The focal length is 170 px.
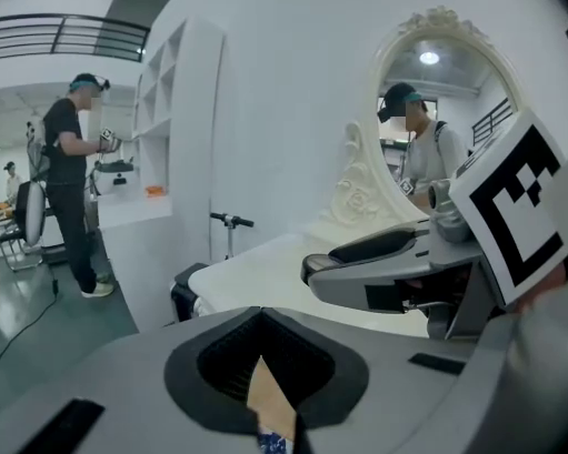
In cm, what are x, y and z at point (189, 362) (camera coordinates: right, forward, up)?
(-3.1, 4.4, -4.8)

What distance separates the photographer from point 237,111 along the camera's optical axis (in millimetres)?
714

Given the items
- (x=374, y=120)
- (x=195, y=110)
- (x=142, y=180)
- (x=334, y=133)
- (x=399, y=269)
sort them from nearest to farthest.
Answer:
(x=399, y=269) < (x=374, y=120) < (x=334, y=133) < (x=195, y=110) < (x=142, y=180)

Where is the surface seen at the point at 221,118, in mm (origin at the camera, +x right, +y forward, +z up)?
(-322, 776, 597)

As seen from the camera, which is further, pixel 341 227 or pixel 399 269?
pixel 341 227

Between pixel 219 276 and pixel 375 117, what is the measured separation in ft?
2.03

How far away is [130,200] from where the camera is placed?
0.91 metres

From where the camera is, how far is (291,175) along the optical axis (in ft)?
2.10

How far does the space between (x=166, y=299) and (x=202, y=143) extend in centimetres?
96.1

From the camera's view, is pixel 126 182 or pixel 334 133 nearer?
pixel 334 133

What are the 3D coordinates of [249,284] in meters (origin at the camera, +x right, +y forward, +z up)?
(-0.075, 0.359, -0.130)

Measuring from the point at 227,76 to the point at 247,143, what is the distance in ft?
1.49

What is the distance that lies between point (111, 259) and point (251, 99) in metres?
1.01

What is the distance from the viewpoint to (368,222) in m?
0.50

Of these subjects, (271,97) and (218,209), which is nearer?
(271,97)

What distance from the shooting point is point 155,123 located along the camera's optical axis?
0.73 m

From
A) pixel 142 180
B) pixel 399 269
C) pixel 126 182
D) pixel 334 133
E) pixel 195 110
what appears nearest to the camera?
pixel 399 269

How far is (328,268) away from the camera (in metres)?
0.15

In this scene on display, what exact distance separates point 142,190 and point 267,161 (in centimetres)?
114.1

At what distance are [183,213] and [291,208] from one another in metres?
0.60

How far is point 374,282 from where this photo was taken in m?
0.11

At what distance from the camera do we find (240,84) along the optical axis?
26.21 inches

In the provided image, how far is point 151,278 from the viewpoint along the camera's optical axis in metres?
0.73
